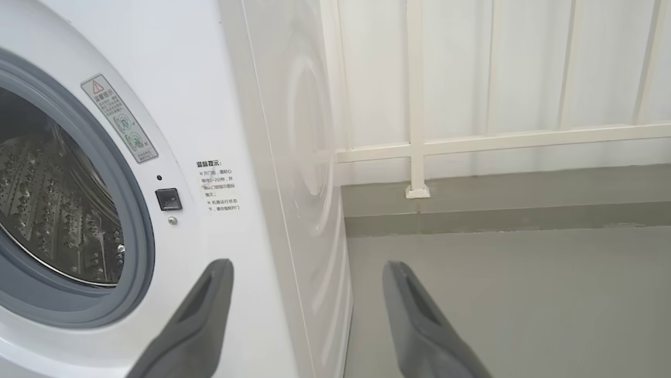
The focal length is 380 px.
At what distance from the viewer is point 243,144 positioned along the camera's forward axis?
289 mm

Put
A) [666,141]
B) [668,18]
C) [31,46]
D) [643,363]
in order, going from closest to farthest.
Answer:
[31,46], [643,363], [668,18], [666,141]

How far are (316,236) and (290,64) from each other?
21.2 centimetres

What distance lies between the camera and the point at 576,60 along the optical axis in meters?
1.02

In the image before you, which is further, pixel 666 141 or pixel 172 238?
pixel 666 141

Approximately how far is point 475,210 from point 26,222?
3.313 ft

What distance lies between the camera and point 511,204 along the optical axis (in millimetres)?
1079

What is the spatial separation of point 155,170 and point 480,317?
695 mm

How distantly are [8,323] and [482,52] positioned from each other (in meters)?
1.13

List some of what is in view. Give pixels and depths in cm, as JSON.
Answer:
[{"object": "white railing", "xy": [494, 142], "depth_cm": 108.0}]

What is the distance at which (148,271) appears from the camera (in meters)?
0.38

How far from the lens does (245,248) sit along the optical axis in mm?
326

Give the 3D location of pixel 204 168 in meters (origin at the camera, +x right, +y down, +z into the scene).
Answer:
(-0.106, -0.016, 0.300)

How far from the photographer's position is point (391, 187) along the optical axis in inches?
47.73

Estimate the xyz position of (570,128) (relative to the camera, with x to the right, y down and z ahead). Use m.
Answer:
(0.613, -0.155, 1.075)

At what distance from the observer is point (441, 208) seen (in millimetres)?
1119

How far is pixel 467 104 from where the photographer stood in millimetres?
1098

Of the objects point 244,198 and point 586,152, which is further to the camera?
point 586,152
